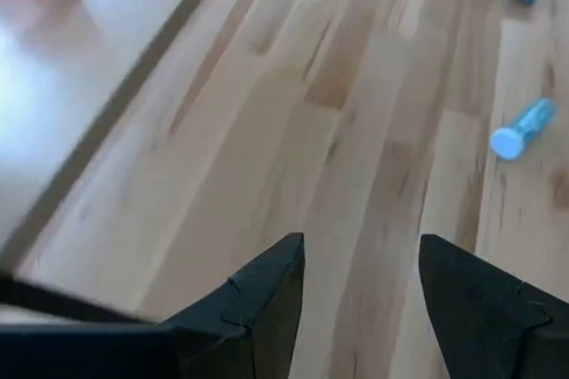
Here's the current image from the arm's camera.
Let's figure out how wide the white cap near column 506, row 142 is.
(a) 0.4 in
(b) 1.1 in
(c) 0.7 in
(b) 1.1 in

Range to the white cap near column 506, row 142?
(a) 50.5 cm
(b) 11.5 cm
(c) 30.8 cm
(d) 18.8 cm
(c) 30.8 cm

